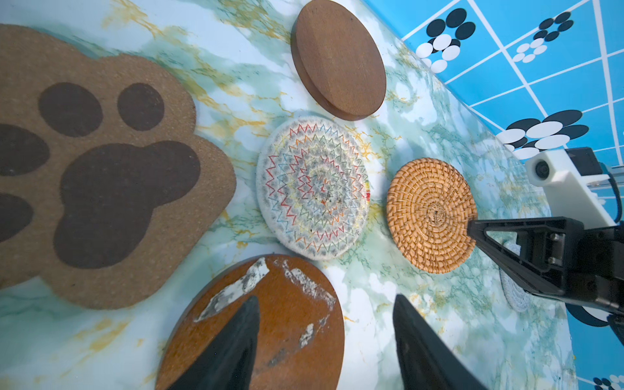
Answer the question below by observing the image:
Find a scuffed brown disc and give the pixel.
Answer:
[290, 321]

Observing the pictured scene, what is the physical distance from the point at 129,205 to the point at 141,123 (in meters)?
0.041

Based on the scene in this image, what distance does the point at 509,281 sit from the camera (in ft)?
1.118

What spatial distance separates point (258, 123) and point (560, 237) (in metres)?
0.277

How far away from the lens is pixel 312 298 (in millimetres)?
148

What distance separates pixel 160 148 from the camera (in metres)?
0.119

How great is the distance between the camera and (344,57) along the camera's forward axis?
0.207m

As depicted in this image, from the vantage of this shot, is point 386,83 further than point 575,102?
No

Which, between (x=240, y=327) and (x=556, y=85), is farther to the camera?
(x=556, y=85)

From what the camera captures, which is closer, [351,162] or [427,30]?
[351,162]

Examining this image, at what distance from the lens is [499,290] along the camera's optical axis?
1.077 feet

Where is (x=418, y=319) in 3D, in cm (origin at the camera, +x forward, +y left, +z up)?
(7.8, -3.3, -4.6)

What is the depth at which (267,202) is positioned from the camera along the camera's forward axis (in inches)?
5.71

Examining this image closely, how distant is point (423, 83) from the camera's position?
1.013 ft

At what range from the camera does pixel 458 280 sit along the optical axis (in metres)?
0.271

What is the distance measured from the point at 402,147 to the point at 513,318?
325 mm

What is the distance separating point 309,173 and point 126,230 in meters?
0.109

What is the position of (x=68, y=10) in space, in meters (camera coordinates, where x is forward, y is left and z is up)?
(0.112, 0.133, 0.082)
